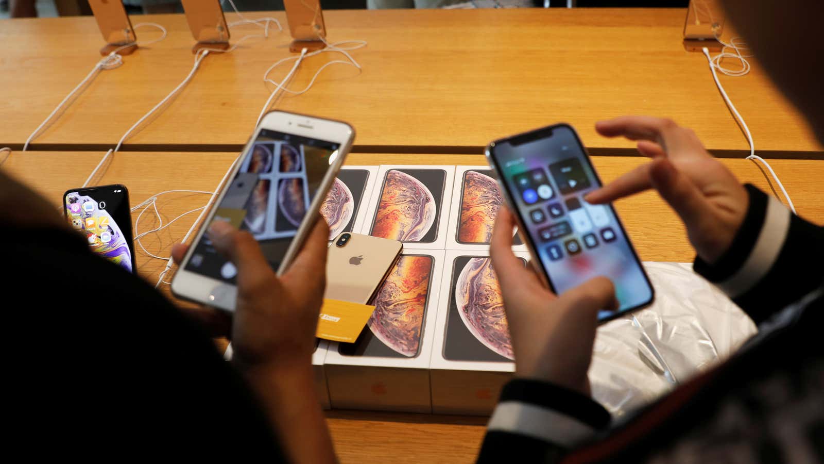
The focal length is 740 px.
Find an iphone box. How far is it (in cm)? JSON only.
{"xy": [391, 342], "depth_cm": 59.2}
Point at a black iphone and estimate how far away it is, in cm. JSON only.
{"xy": [565, 215], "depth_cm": 55.9}
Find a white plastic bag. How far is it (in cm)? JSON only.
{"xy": [665, 339], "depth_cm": 60.0}
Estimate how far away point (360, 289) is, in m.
0.63
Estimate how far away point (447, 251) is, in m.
0.67
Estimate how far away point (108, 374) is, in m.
0.30
